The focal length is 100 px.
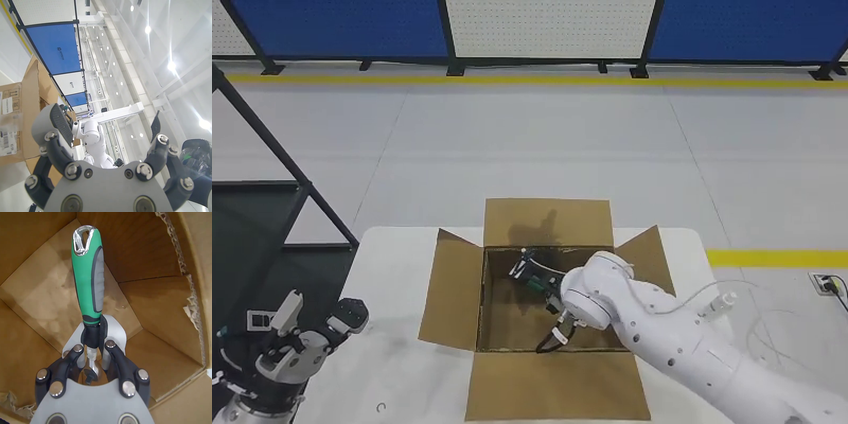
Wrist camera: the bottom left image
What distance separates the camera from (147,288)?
5.57 inches

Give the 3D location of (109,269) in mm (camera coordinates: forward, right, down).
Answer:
(204, 7, -102)

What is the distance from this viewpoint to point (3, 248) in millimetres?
105

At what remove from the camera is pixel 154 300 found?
14.5 centimetres

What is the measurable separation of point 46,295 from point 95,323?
0.502ft

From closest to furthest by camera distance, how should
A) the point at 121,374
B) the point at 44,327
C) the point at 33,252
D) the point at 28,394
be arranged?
the point at 121,374
the point at 28,394
the point at 33,252
the point at 44,327

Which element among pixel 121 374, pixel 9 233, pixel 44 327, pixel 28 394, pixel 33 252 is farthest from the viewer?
pixel 44 327

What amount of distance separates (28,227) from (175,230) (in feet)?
0.551

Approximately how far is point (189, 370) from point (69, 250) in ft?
0.964

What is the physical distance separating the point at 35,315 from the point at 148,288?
227mm

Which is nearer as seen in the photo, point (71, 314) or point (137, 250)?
point (137, 250)

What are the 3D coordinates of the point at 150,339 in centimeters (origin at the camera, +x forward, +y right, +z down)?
(23.8, 10.5, 5.2)

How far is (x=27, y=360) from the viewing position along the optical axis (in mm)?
152

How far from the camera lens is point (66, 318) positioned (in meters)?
0.220

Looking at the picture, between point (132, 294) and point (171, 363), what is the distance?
0.468 ft

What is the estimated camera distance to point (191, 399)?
135mm

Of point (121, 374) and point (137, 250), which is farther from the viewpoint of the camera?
point (137, 250)

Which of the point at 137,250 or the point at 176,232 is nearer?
the point at 176,232

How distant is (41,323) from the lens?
20.7 cm

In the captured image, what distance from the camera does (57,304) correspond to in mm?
205

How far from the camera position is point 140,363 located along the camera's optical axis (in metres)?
0.205

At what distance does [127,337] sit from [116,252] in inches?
8.21

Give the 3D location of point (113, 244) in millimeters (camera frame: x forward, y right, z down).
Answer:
(132, 10, -103)
